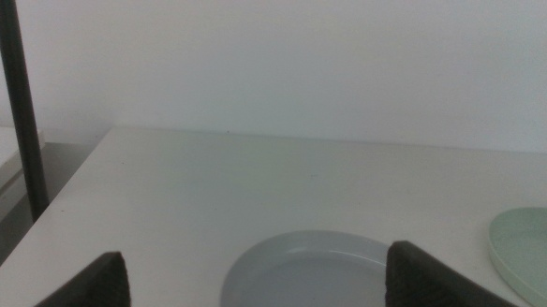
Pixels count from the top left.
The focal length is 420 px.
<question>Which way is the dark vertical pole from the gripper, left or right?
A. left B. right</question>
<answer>A</answer>
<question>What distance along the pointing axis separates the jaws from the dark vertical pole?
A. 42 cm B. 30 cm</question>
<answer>B</answer>
